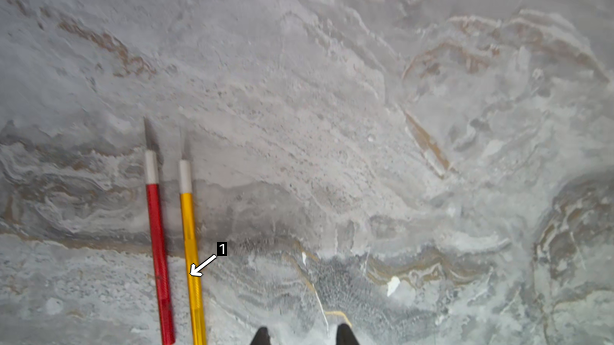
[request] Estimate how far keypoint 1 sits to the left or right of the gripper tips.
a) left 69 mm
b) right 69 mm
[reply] a)
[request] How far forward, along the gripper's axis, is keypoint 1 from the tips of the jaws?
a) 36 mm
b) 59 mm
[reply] b)
